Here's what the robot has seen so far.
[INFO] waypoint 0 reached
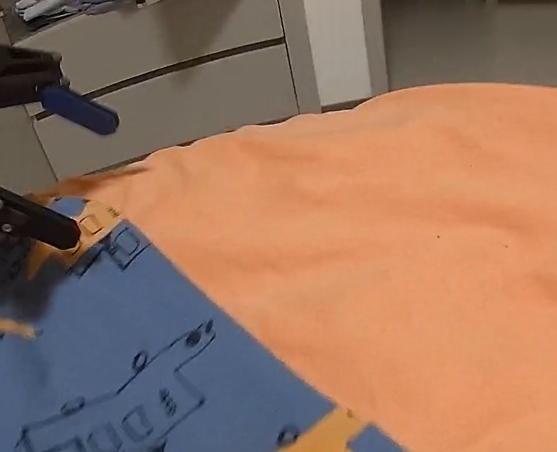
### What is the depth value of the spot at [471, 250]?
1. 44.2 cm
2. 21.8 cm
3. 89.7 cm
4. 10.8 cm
2

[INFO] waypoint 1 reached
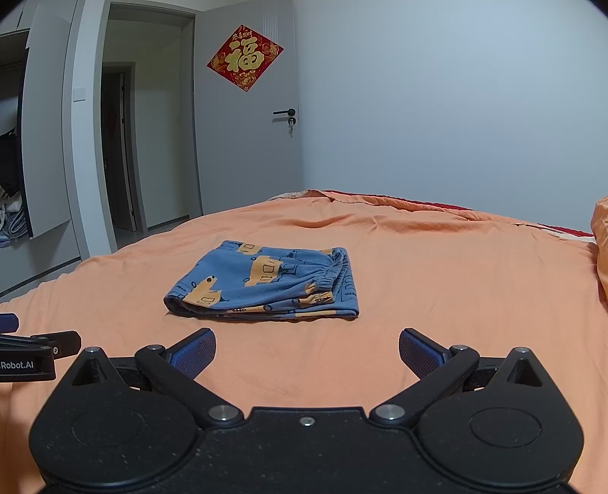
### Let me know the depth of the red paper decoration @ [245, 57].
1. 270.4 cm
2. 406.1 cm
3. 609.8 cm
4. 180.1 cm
4

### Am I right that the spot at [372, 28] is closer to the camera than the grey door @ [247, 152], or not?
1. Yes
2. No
1

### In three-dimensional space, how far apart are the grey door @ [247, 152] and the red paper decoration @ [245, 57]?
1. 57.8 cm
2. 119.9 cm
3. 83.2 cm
3

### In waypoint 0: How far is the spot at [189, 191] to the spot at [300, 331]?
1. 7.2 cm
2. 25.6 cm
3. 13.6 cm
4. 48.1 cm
3

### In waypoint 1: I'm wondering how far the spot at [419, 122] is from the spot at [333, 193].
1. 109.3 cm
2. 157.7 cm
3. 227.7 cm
1

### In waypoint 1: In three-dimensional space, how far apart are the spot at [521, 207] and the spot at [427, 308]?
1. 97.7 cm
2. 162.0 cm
2

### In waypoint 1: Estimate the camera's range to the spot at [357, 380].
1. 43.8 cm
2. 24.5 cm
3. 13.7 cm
2

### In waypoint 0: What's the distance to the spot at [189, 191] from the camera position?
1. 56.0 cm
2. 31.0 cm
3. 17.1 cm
2

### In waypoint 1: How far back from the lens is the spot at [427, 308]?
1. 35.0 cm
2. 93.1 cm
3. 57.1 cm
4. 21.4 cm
1

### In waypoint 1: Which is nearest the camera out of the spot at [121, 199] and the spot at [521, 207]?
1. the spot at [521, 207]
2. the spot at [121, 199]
1

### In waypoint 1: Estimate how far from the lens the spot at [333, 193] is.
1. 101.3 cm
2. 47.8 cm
1

